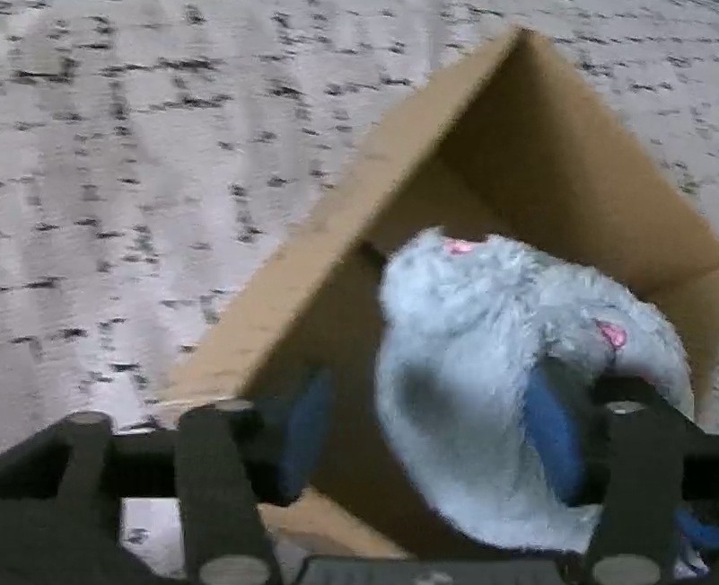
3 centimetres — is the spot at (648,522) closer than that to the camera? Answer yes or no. no
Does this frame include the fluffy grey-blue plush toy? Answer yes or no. yes
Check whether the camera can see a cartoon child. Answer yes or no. no
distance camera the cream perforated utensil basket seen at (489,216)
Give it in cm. I can't find the cream perforated utensil basket in this picture.
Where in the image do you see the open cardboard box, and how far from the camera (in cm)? (529,122), 28.2 centimetres
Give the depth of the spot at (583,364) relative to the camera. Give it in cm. Somewhere near 14.7 centimetres.
